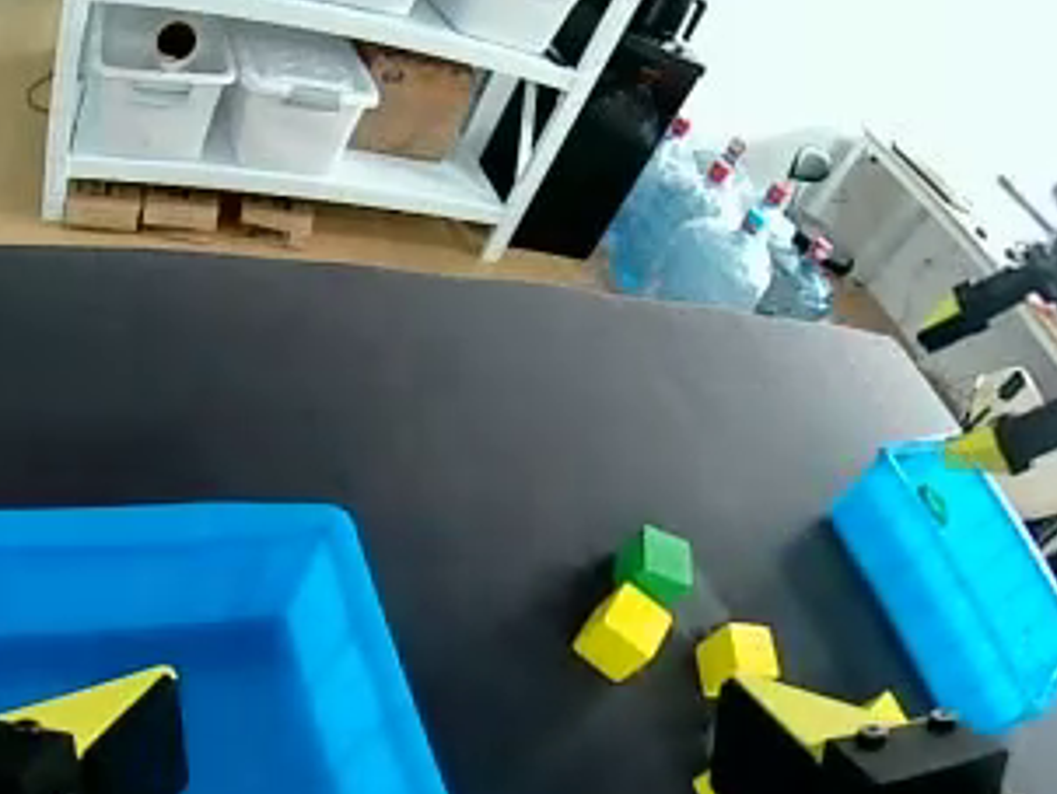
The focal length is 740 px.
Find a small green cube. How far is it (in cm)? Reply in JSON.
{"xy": [659, 557], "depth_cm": 36.1}
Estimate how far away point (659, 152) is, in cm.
192.0
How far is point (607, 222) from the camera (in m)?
1.995
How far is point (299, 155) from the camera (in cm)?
150.4
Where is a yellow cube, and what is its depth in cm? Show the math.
Location: (628, 627)
Opposite edges: (598, 666), (651, 600)
Size in the image = sqrt((651 - 598)^2 + (666 - 600)^2) = 85 px
Physical size: about 4.0 cm
Depth = focal length * physical size / size in the image = 740 * 4.0 / 85 = 34.8 cm
